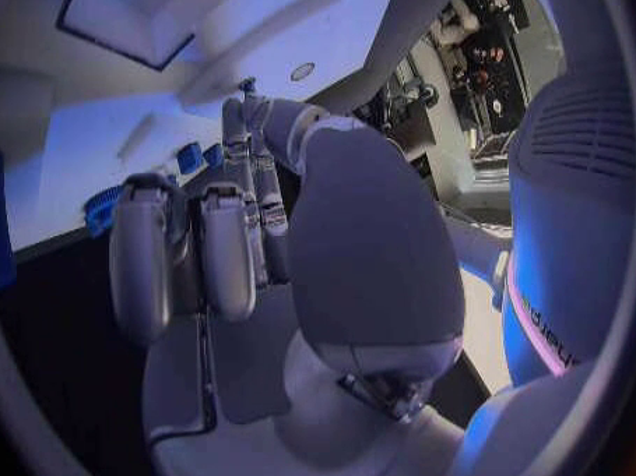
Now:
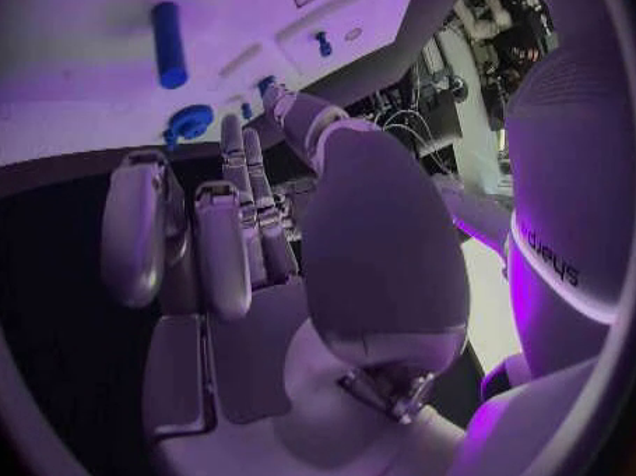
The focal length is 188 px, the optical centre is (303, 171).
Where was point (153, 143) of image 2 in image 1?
[81, 223]
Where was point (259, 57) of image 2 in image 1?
[165, 128]
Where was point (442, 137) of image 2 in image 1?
[415, 147]
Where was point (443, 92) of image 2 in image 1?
[414, 102]
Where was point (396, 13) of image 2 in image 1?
[365, 32]
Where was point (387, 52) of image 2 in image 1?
[356, 77]
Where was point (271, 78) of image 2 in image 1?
[196, 144]
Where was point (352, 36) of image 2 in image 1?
[304, 73]
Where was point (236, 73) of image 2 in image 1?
[143, 150]
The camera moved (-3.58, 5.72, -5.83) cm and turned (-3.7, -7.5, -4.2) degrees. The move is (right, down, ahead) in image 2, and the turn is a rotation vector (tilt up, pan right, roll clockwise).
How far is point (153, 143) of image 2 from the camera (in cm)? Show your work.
Match in image 1: (81, 223)
Lens distortion: too large to triangulate
Estimated depth ≈ 22.6 cm
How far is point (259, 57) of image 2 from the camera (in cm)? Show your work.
Match in image 1: (165, 128)
Lens distortion: too large to triangulate
Estimated depth ≈ 18.3 cm
